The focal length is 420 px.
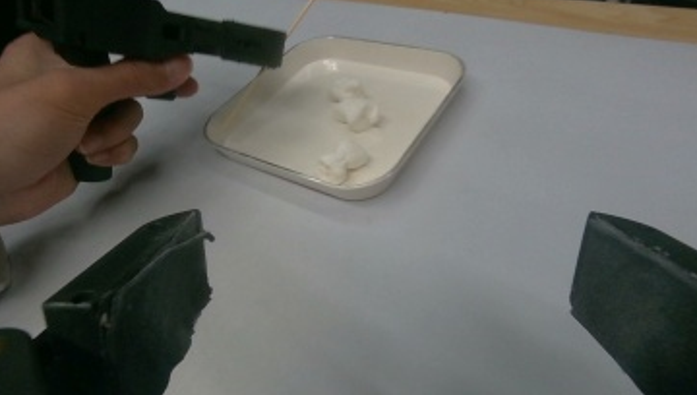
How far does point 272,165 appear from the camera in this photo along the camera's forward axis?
0.846ft

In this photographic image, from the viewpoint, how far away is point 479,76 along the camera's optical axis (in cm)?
31.7

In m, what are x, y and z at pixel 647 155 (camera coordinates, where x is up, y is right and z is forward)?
(0.023, 0.168, 0.236)

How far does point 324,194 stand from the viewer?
0.26m

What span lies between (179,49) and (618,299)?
23.4 centimetres

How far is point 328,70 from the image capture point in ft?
1.17

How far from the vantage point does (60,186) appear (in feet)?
0.80

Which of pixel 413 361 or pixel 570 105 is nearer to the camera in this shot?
pixel 413 361

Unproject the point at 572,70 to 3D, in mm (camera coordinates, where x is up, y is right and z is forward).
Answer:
(90, 160, 302)

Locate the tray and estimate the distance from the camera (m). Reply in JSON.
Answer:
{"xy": [270, 126], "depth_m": 0.313}

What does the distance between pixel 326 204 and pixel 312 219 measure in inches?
0.54

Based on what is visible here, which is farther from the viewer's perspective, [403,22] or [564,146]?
[403,22]

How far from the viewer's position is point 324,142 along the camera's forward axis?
11.41 inches

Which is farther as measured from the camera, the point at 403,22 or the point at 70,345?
the point at 403,22

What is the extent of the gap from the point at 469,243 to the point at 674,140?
0.453 ft

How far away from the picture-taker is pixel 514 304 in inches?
7.43

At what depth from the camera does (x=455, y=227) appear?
224 millimetres

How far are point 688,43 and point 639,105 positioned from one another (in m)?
0.12
